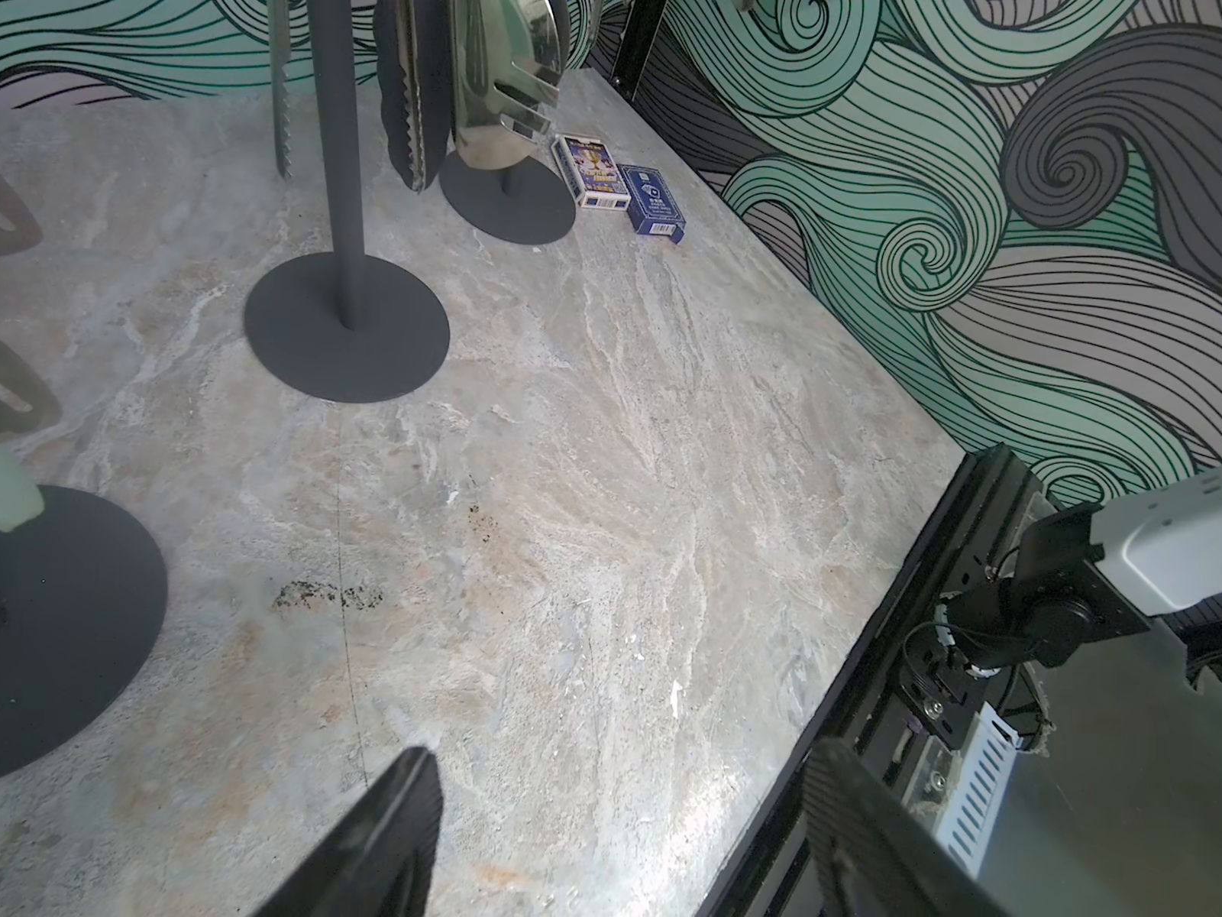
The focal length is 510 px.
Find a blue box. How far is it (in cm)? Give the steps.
Location: (655, 215)
Endpoints: (627, 165), (666, 237)
Size in the image = sqrt((666 - 627)^2 + (237 - 165)^2) = 82 px
Actual size: about 10.4 cm
Distance = focal length * actual size / size in the image = 510 * 10.4 / 82 = 64.7 cm
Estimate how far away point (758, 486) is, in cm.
48.1
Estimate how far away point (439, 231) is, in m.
0.486
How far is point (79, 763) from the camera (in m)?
0.241
